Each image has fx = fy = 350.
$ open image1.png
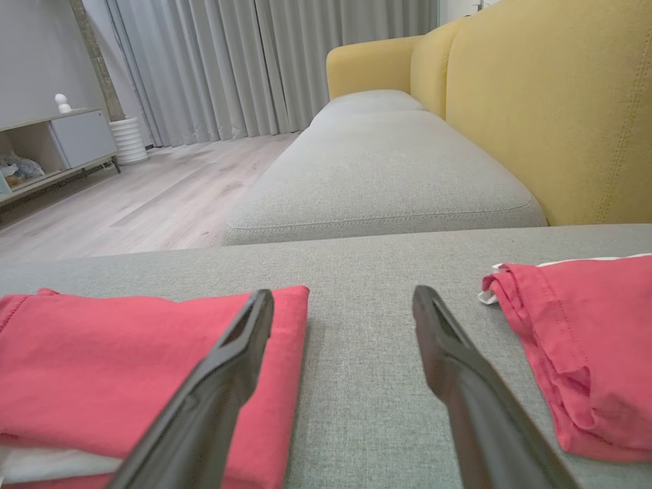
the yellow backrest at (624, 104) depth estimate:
41.9 centimeters
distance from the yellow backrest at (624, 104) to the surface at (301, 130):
341.4 centimeters
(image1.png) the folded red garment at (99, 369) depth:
19.2 centimeters
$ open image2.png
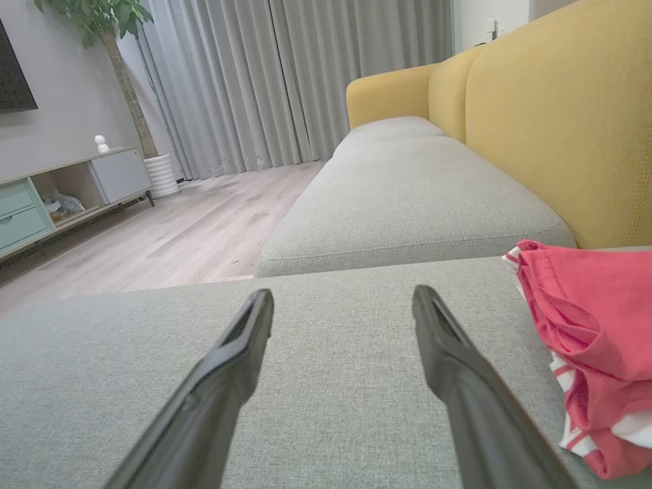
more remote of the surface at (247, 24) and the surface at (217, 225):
The surface at (247, 24)
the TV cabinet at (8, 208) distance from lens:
187.5 centimeters
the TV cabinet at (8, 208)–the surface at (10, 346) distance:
199.4 centimeters
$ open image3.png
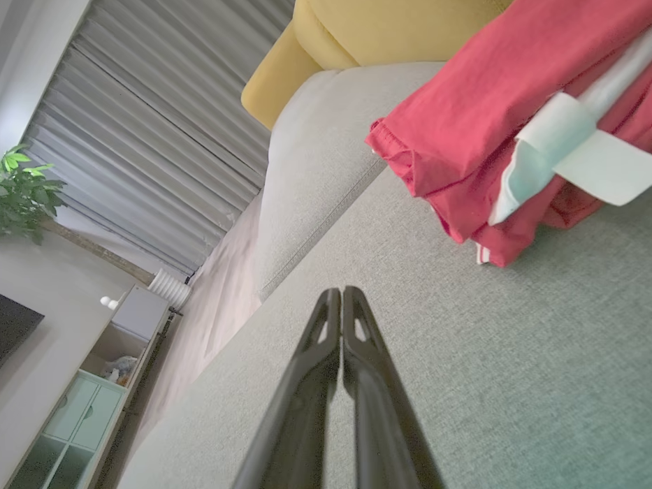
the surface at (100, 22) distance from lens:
304.4 centimeters
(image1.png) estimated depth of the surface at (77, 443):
15.6 centimeters
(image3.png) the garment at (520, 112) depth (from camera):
15.7 centimeters
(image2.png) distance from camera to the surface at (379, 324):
29.6 centimeters
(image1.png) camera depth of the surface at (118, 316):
21.9 centimeters
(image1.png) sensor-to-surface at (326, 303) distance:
27.2 centimeters
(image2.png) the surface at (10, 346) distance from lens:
41.1 centimeters
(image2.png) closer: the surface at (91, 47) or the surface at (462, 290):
The surface at (462, 290)
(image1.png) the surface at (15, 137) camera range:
229.8 centimeters
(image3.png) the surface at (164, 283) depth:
327.2 centimeters
